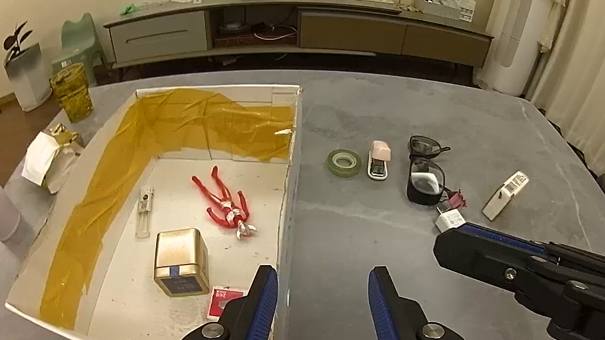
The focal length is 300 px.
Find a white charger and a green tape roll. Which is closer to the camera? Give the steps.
White charger: at (450, 220), depth ≈ 34.4 cm
Green tape roll: at (344, 163), depth ≈ 42.4 cm
Compare the depths: 34.4 < 42.4
Closer: white charger
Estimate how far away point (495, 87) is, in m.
1.63
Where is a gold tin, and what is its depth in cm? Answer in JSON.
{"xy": [180, 261], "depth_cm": 25.0}
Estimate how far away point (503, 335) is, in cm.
26.2
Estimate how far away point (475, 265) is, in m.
0.11
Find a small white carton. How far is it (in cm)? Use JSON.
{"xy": [506, 195], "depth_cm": 34.0}
